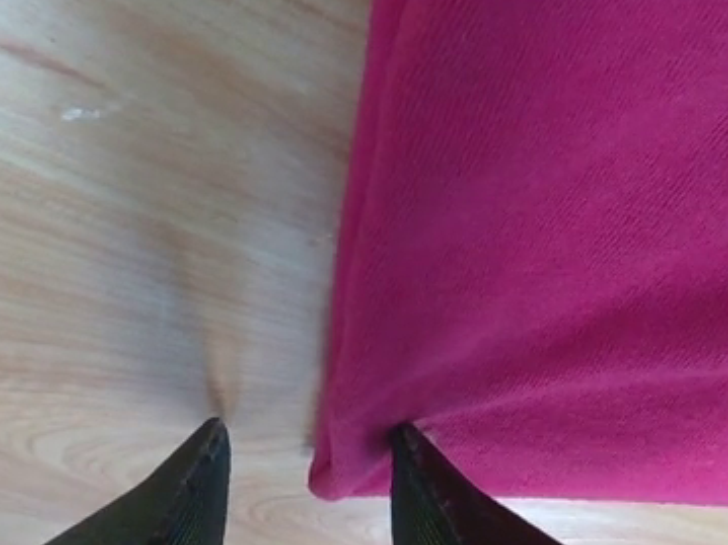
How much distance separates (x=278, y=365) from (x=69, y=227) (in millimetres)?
44

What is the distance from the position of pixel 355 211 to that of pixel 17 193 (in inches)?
1.80

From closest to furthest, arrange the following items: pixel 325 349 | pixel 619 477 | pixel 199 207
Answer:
pixel 199 207 < pixel 325 349 < pixel 619 477

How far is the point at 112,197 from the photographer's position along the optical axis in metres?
0.106

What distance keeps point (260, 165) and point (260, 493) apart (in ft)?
0.303

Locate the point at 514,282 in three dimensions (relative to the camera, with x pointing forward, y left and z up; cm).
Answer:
(11.7, -2.2, -0.2)

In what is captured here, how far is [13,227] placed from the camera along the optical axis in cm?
10.8

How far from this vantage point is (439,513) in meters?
0.098

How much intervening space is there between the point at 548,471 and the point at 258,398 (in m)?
0.059

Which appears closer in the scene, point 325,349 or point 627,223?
point 627,223

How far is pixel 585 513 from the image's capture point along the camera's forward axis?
190 millimetres

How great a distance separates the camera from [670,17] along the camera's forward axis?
90 mm

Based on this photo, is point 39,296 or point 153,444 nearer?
point 39,296

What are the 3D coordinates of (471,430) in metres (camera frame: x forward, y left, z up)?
(0.145, -0.020, -0.029)

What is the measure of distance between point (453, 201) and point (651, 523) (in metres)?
0.131

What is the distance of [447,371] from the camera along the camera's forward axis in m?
0.131

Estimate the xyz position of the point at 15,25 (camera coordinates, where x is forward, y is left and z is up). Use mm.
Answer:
(87, 39, 27)

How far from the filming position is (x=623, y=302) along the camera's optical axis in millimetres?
123

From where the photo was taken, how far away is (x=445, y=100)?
9.5 centimetres

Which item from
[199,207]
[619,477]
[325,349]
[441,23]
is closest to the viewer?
[441,23]

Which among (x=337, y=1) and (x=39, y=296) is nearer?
(x=337, y=1)

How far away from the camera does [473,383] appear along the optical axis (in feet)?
0.438

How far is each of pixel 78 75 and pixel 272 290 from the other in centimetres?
4.4
